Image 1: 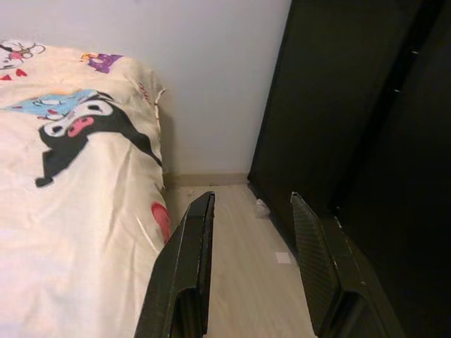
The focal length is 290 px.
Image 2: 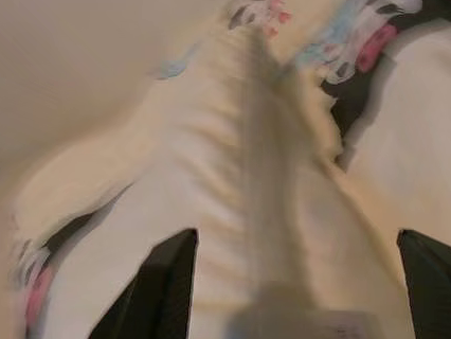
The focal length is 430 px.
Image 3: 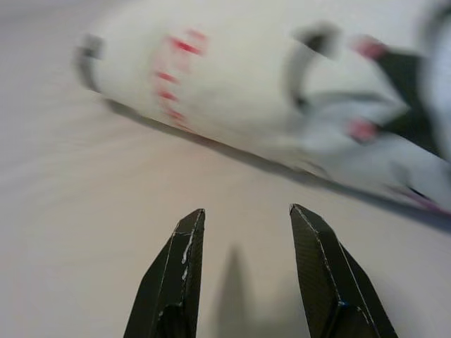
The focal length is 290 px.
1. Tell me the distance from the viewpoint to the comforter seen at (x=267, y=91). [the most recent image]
0.144 m
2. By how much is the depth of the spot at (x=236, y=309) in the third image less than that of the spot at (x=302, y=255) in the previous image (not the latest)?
0.048 m
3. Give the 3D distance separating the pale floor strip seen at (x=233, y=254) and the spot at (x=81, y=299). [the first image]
0.776 m
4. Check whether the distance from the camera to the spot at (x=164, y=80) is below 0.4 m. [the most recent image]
yes
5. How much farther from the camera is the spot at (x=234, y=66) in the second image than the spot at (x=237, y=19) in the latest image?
0.166 m
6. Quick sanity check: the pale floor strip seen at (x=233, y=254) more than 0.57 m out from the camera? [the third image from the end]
yes
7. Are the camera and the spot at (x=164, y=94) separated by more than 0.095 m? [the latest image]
yes
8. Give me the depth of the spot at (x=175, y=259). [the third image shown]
0.077 m
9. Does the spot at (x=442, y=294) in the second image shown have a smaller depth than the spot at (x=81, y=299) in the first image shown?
yes
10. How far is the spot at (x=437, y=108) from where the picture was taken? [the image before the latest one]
0.217 m
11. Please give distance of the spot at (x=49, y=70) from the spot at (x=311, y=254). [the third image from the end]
0.785 m
